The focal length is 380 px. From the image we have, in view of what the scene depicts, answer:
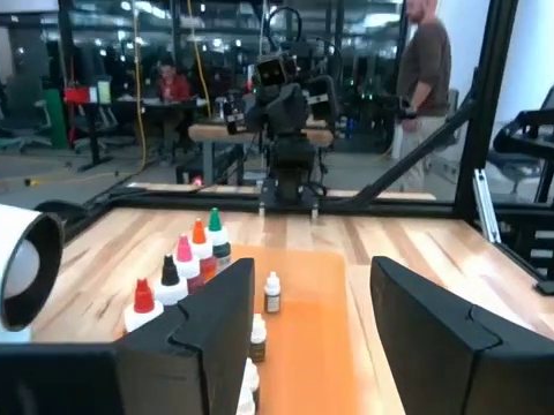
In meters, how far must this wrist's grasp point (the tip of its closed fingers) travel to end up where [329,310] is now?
0.365

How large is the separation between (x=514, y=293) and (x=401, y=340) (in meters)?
0.518

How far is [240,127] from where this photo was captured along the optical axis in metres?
0.622

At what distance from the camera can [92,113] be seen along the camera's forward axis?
14.404 feet

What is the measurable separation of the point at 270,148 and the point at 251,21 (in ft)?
12.984

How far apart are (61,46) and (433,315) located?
525.3cm

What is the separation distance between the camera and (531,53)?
3.245m

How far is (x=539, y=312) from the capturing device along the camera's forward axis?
18.11 inches

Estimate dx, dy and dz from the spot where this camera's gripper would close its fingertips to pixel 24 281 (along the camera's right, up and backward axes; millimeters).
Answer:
(-241, -48, -229)

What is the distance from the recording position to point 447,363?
64 millimetres

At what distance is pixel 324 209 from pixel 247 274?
692 mm

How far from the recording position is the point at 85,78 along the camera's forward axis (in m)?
4.363

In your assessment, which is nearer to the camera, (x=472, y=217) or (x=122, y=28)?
(x=472, y=217)

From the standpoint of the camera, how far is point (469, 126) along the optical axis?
72.6 cm

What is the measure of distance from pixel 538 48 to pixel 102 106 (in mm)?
4464

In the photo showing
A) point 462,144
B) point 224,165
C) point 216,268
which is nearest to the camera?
point 216,268

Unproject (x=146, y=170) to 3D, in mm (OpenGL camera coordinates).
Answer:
(-1311, 375, -3761)

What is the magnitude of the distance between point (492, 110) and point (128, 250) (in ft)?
2.310

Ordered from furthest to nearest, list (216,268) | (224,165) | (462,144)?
(224,165) → (462,144) → (216,268)

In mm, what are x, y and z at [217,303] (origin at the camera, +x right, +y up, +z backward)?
(-12, -19, -75)

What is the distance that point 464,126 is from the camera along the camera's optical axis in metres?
0.726

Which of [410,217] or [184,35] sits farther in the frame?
[184,35]

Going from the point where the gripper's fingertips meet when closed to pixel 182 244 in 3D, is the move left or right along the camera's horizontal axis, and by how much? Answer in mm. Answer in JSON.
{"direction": "left", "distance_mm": 100}

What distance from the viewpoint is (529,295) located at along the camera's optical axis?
1.631 feet

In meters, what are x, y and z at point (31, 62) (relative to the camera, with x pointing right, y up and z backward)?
(-2.873, 1.697, -4.387)

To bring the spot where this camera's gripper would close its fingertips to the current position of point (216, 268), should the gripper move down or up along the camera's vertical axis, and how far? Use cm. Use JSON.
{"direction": "down", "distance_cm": 4.9}

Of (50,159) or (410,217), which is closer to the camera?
(410,217)
